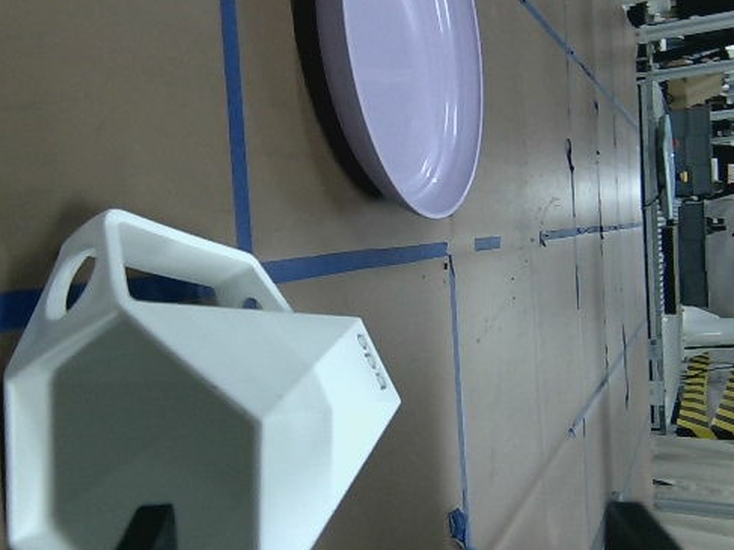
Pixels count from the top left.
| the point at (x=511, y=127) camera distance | 646 millimeters |
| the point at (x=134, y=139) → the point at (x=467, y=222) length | 337 millimeters |
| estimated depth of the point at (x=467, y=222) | 522 millimeters |
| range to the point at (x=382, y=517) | 376 millimeters |
